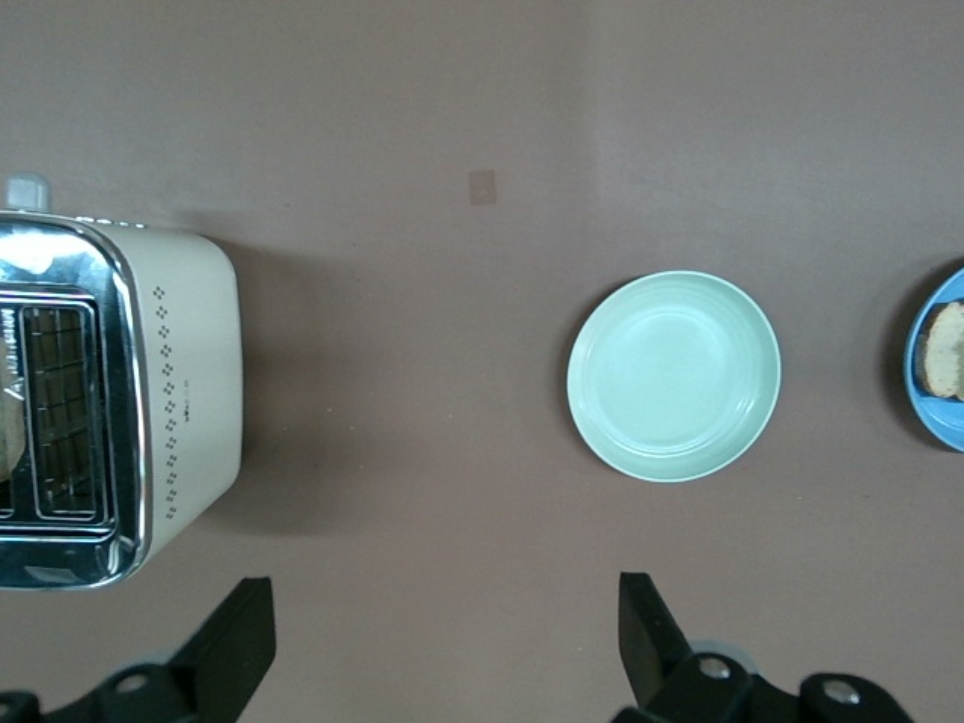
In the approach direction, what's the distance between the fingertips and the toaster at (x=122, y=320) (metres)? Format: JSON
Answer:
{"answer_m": 0.202}
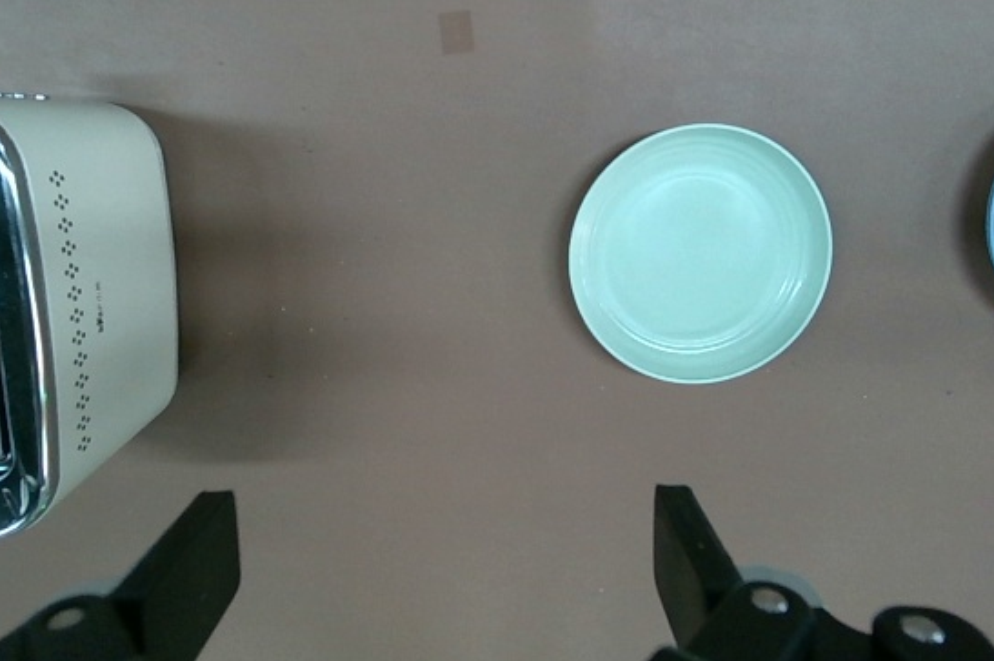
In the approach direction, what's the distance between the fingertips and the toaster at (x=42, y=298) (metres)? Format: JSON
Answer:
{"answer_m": 0.211}
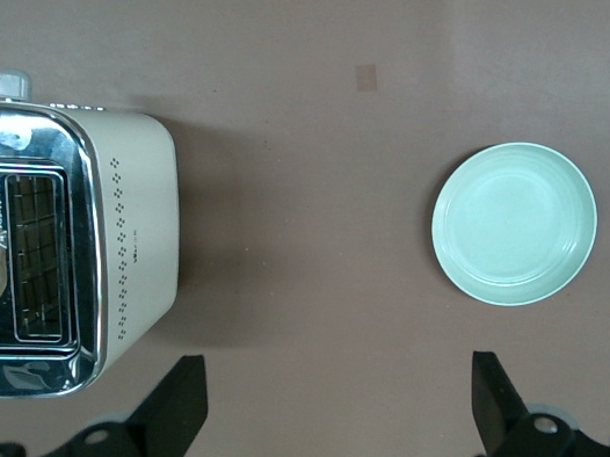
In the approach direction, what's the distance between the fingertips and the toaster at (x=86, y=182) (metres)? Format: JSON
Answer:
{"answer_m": 0.195}
